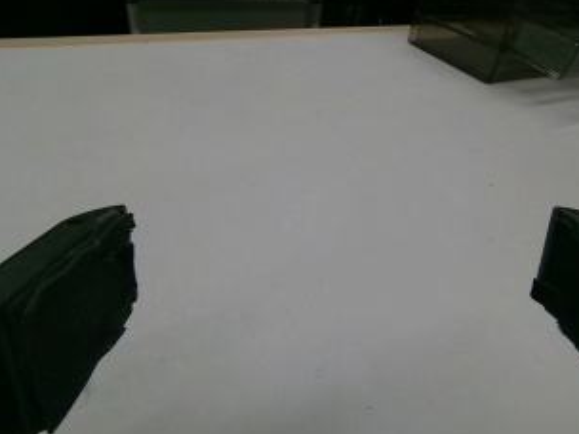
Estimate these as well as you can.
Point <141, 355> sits 15.5 centimeters from the camera.
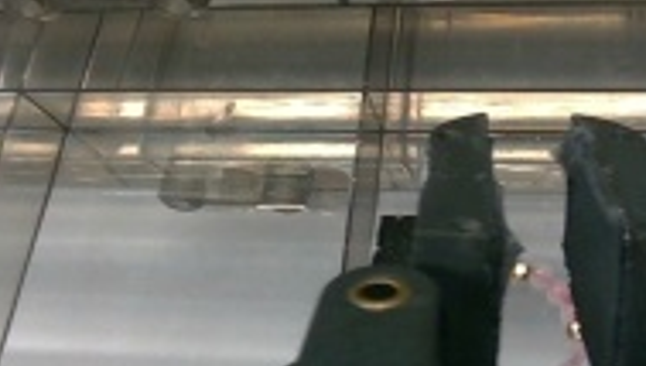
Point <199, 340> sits 18.8 centimeters from the camera.
